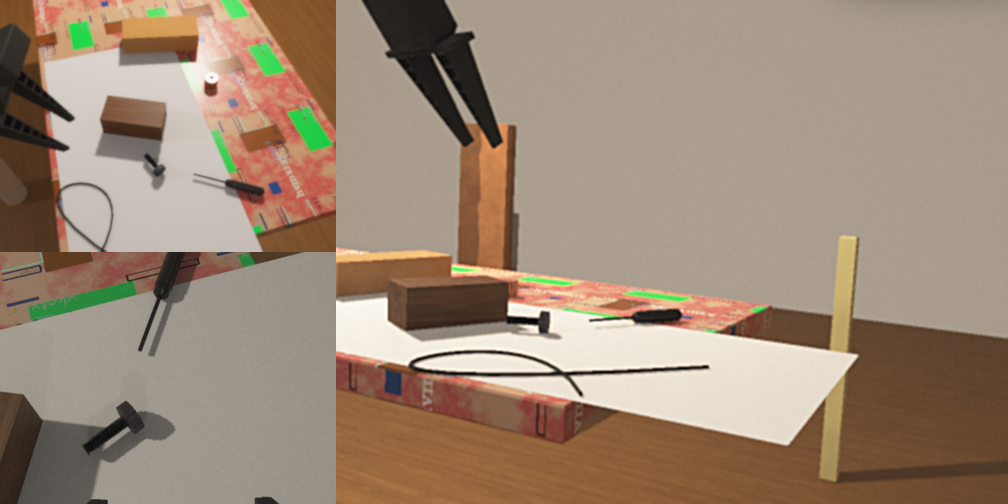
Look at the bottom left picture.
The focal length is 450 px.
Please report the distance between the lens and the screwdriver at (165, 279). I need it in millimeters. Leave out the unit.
388
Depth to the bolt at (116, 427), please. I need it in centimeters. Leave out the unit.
32
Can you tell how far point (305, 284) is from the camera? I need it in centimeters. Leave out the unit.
40
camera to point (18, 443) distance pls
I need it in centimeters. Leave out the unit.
31
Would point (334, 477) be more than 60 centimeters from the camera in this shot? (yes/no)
No.
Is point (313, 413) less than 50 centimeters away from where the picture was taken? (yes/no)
Yes.
